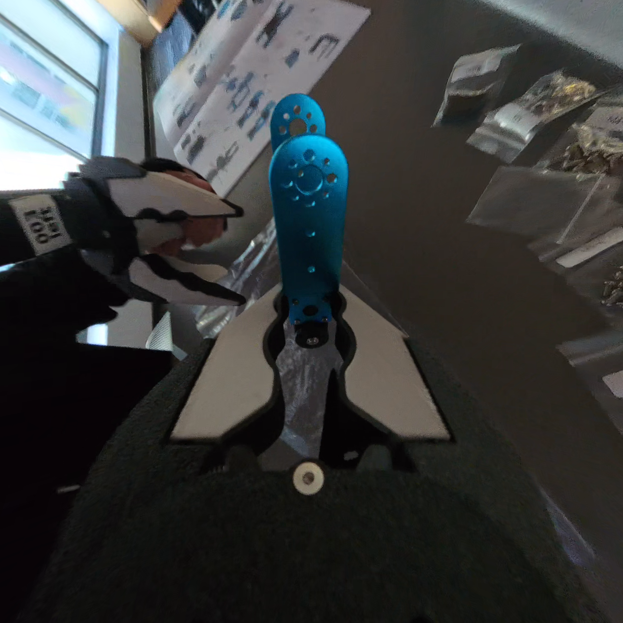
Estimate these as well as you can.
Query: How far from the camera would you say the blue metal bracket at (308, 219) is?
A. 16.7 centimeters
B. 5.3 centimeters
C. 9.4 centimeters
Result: C. 9.4 centimeters
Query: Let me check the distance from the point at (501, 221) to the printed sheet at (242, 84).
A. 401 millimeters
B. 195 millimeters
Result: A. 401 millimeters
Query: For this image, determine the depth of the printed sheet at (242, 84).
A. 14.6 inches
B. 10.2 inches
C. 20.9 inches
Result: A. 14.6 inches
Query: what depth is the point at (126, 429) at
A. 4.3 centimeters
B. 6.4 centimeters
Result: B. 6.4 centimeters
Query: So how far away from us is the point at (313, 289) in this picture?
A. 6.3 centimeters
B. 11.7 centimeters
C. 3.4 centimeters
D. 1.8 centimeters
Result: B. 11.7 centimeters
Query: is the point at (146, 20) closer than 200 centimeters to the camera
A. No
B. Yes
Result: A. No
